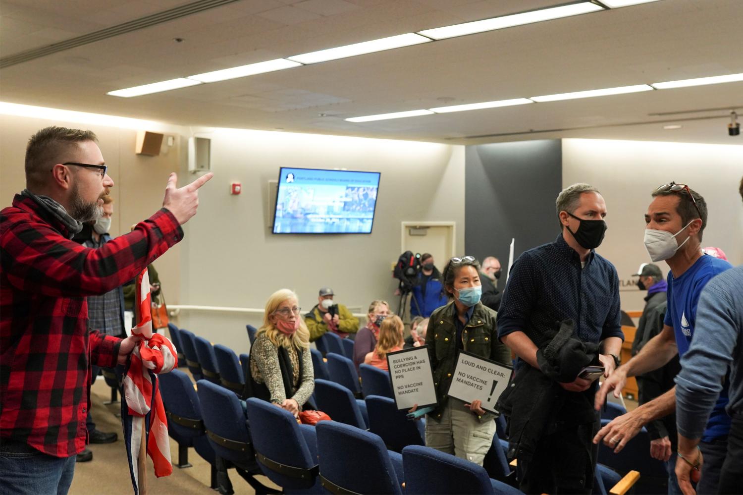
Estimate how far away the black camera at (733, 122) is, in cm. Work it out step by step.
Edge pixels: (734, 111), (733, 136)
Actual size: about 33.9 cm
Size in the image = sqrt((734 - 733)^2 + (136 - 111)^2) = 25 px
Focal length: about 650 px
Depth = focal length * actual size / size in the image = 650 * 33.9 / 25 = 881.4 cm
